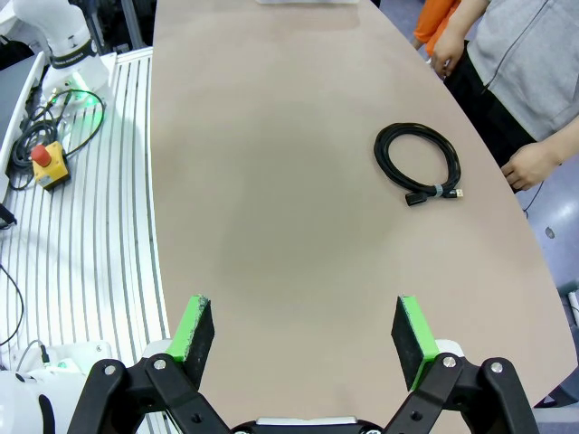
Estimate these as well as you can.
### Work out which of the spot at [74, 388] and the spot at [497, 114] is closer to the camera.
spot at [74, 388]

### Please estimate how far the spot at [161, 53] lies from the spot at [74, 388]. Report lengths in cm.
65.4

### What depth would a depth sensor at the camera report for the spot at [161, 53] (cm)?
59.7

